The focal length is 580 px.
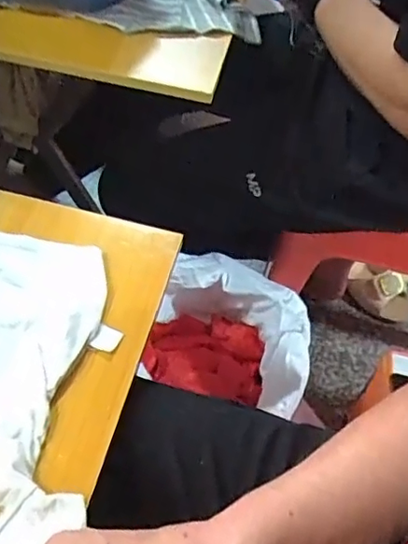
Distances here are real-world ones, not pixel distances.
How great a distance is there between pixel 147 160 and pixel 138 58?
310 mm

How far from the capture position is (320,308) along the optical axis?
1.10 m

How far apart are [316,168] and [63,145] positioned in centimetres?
40.3

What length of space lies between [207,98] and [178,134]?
0.871 ft

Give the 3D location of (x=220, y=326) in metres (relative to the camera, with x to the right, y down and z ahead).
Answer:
(0.028, 0.090, 0.959)

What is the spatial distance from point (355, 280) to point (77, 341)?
748mm

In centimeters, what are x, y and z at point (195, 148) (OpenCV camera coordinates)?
(-1.3, -18.6, 86.4)

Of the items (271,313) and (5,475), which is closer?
(5,475)

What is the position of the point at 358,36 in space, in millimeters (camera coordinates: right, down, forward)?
(163, -248, 606)

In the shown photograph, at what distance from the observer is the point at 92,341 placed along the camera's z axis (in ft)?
1.46

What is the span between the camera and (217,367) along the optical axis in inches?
34.41

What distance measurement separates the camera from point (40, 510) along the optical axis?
1.185ft

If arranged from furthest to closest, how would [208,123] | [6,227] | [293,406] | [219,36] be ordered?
1. [208,123]
2. [293,406]
3. [219,36]
4. [6,227]

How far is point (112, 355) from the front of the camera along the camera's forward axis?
0.44 metres

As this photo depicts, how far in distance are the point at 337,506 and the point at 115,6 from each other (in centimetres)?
56.9

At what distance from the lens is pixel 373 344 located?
1064mm

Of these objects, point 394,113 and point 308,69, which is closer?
point 394,113

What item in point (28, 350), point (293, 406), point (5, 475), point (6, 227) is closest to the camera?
point (5, 475)

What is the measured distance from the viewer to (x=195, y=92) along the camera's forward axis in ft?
1.91

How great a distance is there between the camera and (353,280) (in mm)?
1082

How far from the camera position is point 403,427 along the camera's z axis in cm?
34.3

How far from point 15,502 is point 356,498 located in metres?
0.21

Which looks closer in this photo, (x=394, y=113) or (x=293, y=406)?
(x=394, y=113)
